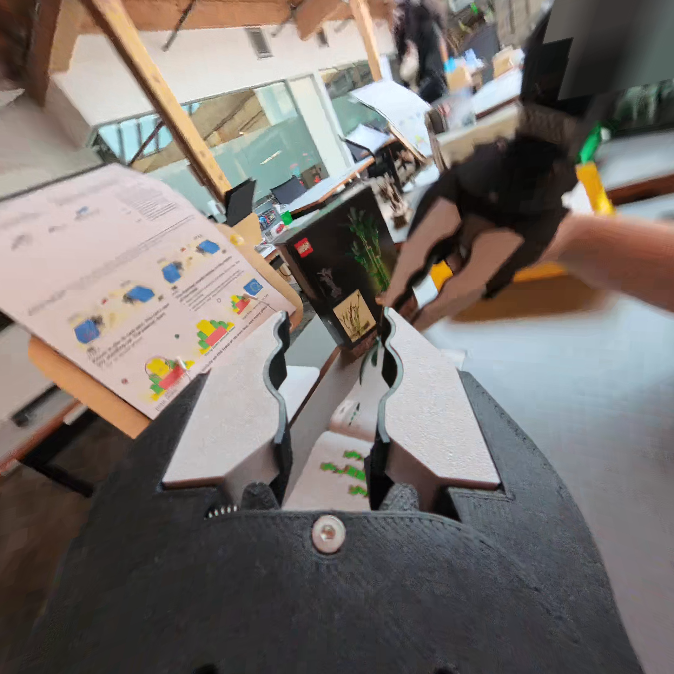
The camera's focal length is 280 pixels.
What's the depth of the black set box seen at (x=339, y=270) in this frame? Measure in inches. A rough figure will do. 20 in
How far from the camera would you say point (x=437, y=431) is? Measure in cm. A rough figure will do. 7 cm
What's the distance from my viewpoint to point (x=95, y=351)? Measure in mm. 359 mm
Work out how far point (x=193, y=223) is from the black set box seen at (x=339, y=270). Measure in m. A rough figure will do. 0.25 m
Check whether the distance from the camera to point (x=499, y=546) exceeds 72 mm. no
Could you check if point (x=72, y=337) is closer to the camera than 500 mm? yes
